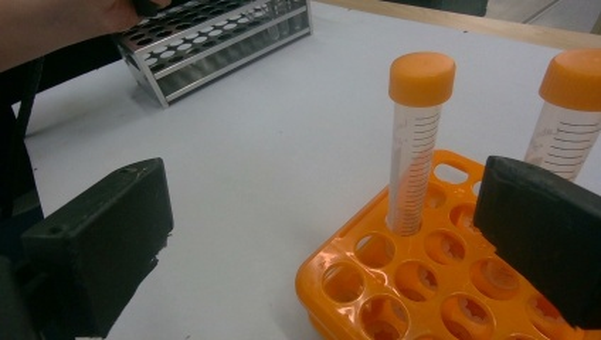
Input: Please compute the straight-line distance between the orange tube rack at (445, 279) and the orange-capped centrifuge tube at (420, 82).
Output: Just about 8.5cm.
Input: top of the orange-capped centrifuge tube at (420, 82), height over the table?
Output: Its top is 13.0cm up.
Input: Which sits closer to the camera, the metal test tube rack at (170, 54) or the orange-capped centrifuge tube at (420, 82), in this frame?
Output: The orange-capped centrifuge tube sits closer.
